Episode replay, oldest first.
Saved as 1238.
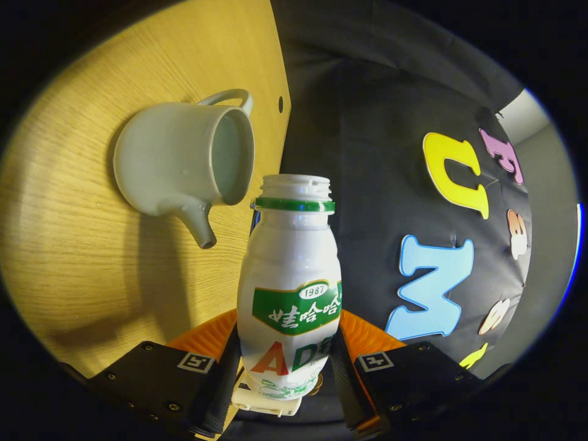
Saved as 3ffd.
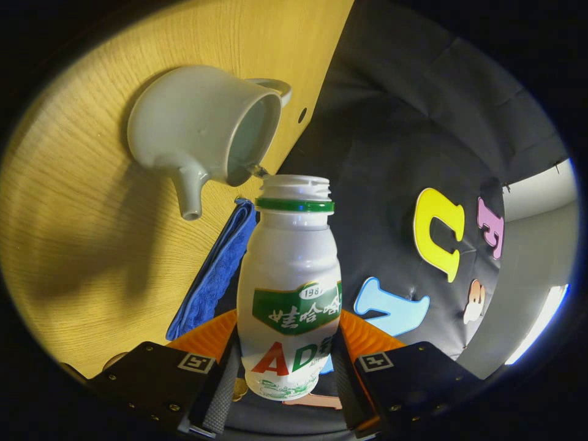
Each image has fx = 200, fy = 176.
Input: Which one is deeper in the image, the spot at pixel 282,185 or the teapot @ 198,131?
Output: spot at pixel 282,185
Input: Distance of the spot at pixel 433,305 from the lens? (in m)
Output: 0.436
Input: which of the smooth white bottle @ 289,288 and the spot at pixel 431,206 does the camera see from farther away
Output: spot at pixel 431,206
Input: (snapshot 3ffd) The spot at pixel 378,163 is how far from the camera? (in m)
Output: 0.546
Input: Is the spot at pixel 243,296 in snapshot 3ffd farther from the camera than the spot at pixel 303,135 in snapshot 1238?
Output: nope
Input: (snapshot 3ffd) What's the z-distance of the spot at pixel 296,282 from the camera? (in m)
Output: 0.079
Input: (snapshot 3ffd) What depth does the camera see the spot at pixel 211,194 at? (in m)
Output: 0.225
